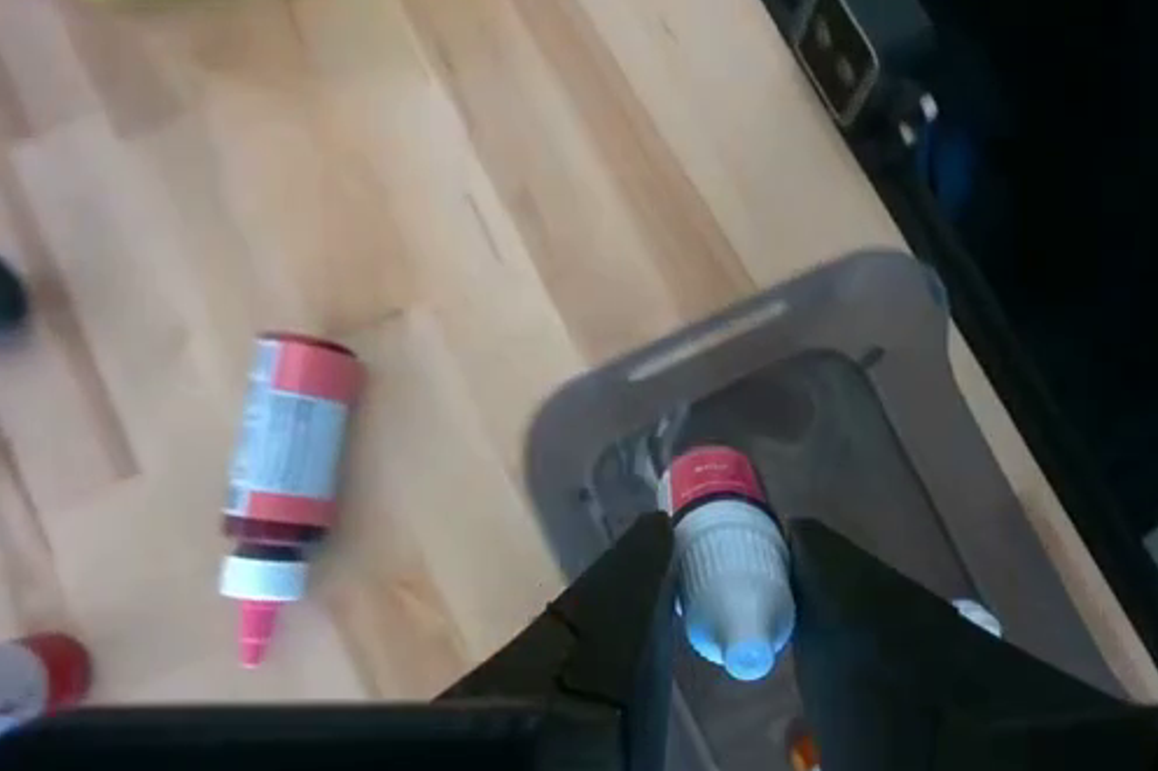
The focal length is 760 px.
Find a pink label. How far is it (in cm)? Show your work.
Pixel: (713, 470)
Edge pixels: (667, 482), (753, 471)
Apparent size = sqrt((753 - 667)^2 + (482 - 471)^2) = 87 px
Physical size ≈ 1.3 cm
Distance = focal length * physical size / apparent size = 760 * 1.3 / 87 = 11.4 cm
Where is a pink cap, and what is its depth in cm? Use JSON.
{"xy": [257, 610], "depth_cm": 26.9}
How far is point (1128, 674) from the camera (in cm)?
28.8
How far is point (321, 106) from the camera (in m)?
0.322
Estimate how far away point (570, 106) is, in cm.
32.2
